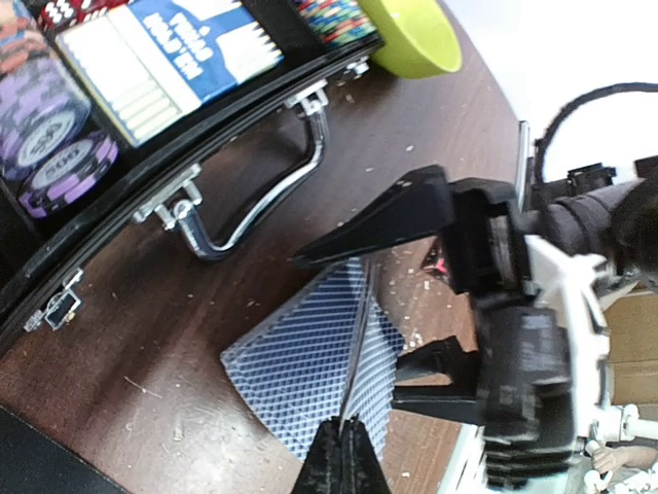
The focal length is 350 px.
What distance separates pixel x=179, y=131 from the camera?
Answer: 4.8 in.
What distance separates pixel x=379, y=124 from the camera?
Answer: 9.9 in.
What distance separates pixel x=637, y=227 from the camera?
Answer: 4.5 in.
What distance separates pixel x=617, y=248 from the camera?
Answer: 5.0 in.
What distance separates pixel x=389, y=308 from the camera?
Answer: 8.8 in.
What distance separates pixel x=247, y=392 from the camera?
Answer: 5.6 in.
